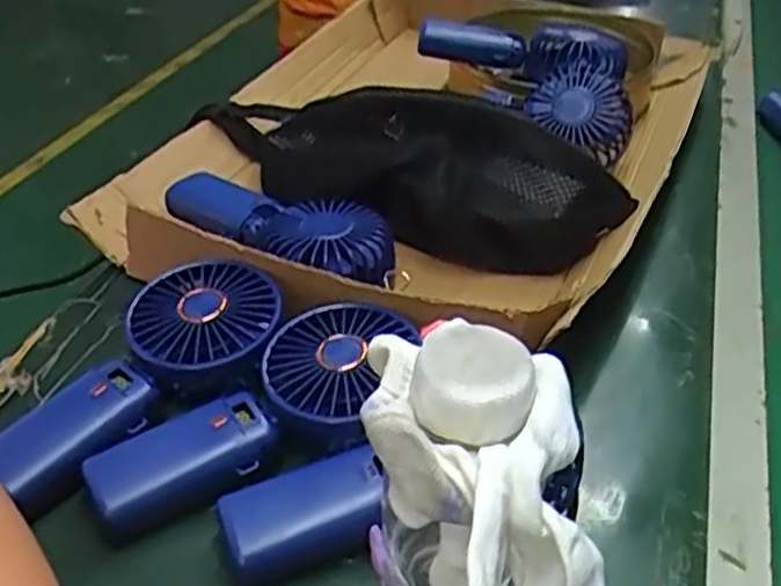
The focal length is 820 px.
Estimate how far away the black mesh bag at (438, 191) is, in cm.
59.7
